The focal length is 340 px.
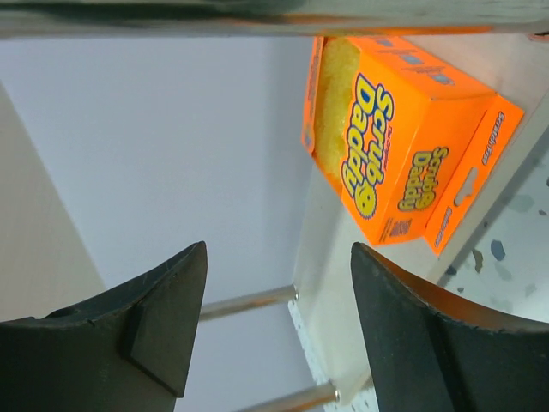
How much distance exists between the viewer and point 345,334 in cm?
38.7

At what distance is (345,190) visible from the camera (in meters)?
0.241

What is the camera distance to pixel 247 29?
0.097m

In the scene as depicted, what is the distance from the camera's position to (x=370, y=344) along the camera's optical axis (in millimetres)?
119

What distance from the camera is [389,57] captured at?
0.184 m

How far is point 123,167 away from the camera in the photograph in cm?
34.6

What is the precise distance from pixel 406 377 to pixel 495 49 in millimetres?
158

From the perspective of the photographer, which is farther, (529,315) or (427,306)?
(529,315)

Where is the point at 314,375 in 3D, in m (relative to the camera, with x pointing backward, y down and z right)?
(-0.759, 0.371, 0.075)

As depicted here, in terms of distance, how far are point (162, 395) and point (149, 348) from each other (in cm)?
1.9

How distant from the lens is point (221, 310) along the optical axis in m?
0.524

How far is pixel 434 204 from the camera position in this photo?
207 mm

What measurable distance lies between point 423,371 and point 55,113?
1.085 ft

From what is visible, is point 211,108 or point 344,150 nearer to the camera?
point 344,150

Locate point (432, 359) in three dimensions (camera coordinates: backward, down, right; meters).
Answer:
(-0.070, 0.031, 0.032)

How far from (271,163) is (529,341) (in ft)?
1.278

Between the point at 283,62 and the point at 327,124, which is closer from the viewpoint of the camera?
the point at 327,124
